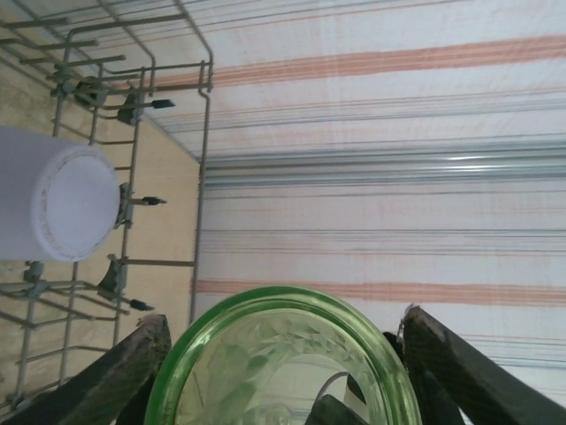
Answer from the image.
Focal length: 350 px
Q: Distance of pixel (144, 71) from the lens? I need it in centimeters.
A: Maybe 37.8 centimeters.
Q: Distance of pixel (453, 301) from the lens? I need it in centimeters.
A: Maybe 63.5 centimeters.
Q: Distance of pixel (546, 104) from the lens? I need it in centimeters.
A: Maybe 49.8 centimeters.
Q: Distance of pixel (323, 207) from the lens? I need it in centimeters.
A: Maybe 71.7 centimeters.
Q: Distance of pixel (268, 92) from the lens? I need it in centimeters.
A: Maybe 50.0 centimeters.
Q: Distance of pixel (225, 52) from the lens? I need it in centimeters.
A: Maybe 41.9 centimeters.
